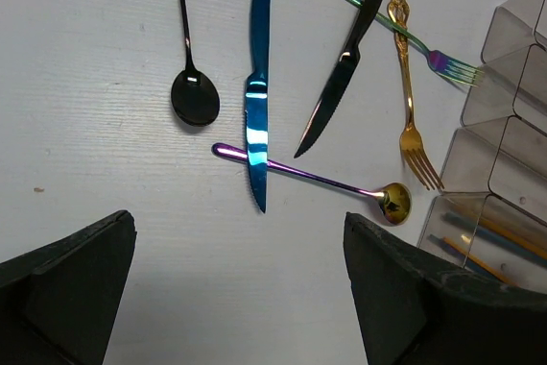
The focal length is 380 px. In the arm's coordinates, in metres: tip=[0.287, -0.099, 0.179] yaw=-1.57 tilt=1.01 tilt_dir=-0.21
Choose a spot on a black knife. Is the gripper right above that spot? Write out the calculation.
Black knife: at (340, 78)
Where the gripper would land: (180, 217)
Gap right in the picture: about 0.145 m
Gap up in the picture: about 0.130 m
Picture right, in the arm's axes = (cos(yaw), sin(yaw)) = (cos(-1.57), sin(-1.57)) = (0.001, -1.000)
Picture up, in the arm's axes = (-sin(yaw), cos(yaw)) = (1.000, 0.001)
Move = gap right * picture right + gap up * picture up = 0.145 * (0.001, -1.000) + 0.130 * (1.000, 0.001) = (0.130, -0.145) m
Target = tip + move = (0.287, -0.099) + (0.130, -0.145) = (0.417, -0.244) m
Distance to move = sqrt(0.130^2 + (-0.145)^2) = 0.195 m
Lined up (within 0.02 m)? 0.195 >= 0.02, so no
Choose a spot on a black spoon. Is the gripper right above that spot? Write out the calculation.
Black spoon: at (195, 98)
Where the gripper would land: (180, 217)
Gap right in the picture: about 0.007 m
Gap up in the picture: about 0.095 m
Picture right, in the arm's axes = (cos(yaw), sin(yaw)) = (cos(-1.57), sin(-1.57)) = (0.001, -1.000)
Picture up, in the arm's axes = (-sin(yaw), cos(yaw)) = (1.000, 0.001)
Move = gap right * picture right + gap up * picture up = 0.007 * (0.001, -1.000) + 0.095 * (1.000, 0.001) = (0.095, -0.007) m
Target = tip + move = (0.287, -0.099) + (0.095, -0.007) = (0.382, -0.106) m
Distance to move = sqrt(0.095^2 + (-0.007)^2) = 0.095 m
Lined up (within 0.02 m)? 0.095 >= 0.02, so no
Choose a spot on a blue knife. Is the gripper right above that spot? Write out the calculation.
Blue knife: at (256, 83)
Where the gripper would land: (180, 217)
Gap right in the picture: about 0.062 m
Gap up in the picture: about 0.117 m
Picture right, in the arm's axes = (cos(yaw), sin(yaw)) = (cos(-1.57), sin(-1.57)) = (0.001, -1.000)
Picture up, in the arm's axes = (-sin(yaw), cos(yaw)) = (1.000, 0.001)
Move = gap right * picture right + gap up * picture up = 0.062 * (0.001, -1.000) + 0.117 * (1.000, 0.001) = (0.117, -0.062) m
Target = tip + move = (0.287, -0.099) + (0.117, -0.062) = (0.404, -0.161) m
Distance to move = sqrt(0.117^2 + (-0.062)^2) = 0.132 m
Lined up (within 0.02 m)? 0.132 >= 0.02, so no
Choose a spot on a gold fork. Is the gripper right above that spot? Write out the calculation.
Gold fork: at (410, 141)
Where the gripper would land: (180, 217)
Gap right in the picture: about 0.225 m
Gap up in the picture: about 0.075 m
Picture right, in the arm's axes = (cos(yaw), sin(yaw)) = (cos(-1.57), sin(-1.57)) = (0.001, -1.000)
Picture up, in the arm's axes = (-sin(yaw), cos(yaw)) = (1.000, 0.001)
Move = gap right * picture right + gap up * picture up = 0.225 * (0.001, -1.000) + 0.075 * (1.000, 0.001) = (0.075, -0.225) m
Target = tip + move = (0.287, -0.099) + (0.075, -0.225) = (0.362, -0.324) m
Distance to move = sqrt(0.075^2 + (-0.225)^2) = 0.237 m
Lined up (within 0.02 m)? 0.237 >= 0.02, so no
